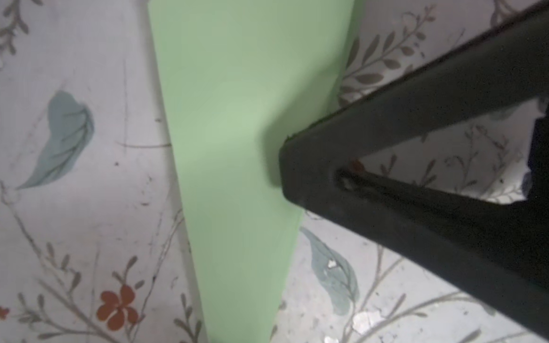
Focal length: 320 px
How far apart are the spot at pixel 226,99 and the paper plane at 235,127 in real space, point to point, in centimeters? Estimated: 0.8 centimetres.
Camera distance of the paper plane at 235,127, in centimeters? Close to 9.5 centimetres.
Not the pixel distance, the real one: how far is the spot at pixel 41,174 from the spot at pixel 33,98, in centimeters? Somewhere around 1.9 centimetres.
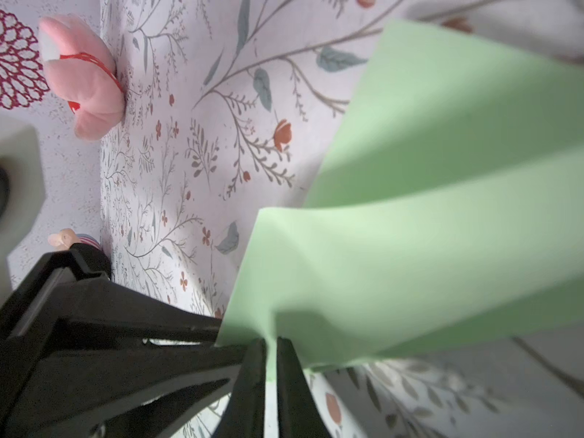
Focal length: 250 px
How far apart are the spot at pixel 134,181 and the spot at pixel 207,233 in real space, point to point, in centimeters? Estimated: 20.0 centimetres.
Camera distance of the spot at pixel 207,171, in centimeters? Close to 15.6 centimetres.
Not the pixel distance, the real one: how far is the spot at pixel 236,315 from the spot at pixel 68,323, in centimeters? Somewhere around 6.6 centimetres.
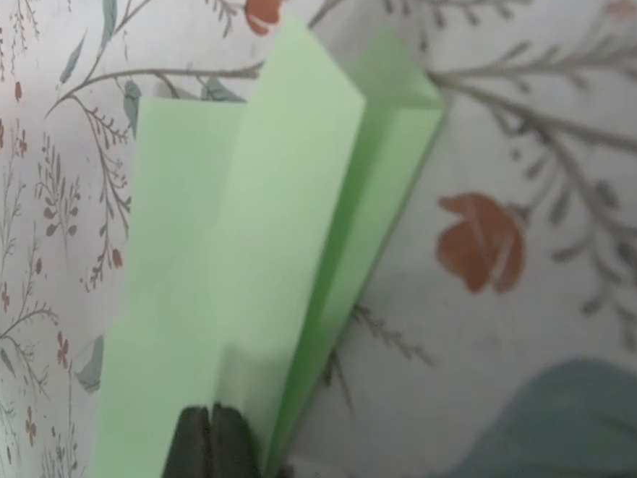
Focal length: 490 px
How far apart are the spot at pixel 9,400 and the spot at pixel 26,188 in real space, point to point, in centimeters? Estimated: 10.0 centimetres.
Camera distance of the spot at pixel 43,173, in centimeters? Close to 17.9 centimetres.
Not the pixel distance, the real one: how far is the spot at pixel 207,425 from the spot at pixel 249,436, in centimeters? Somewhere around 0.8 centimetres.
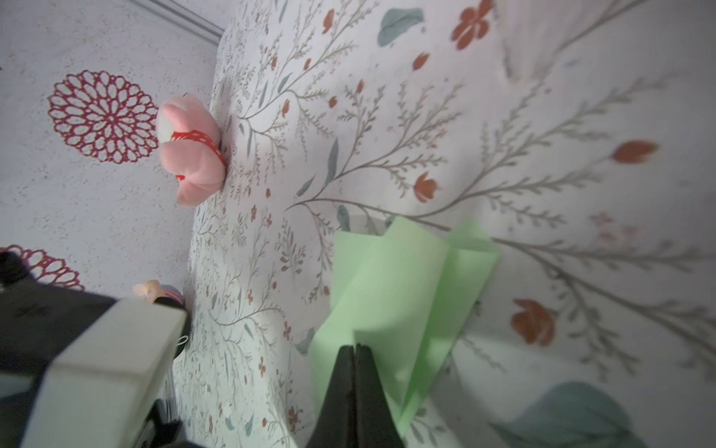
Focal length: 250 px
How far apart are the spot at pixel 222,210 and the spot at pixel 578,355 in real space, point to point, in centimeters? Estimated: 39.9 centimetres.
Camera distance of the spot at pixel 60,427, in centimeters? Close to 6.0 centimetres.
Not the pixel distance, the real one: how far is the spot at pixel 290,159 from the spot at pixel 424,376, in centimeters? Somewhere around 17.2 centimetres.
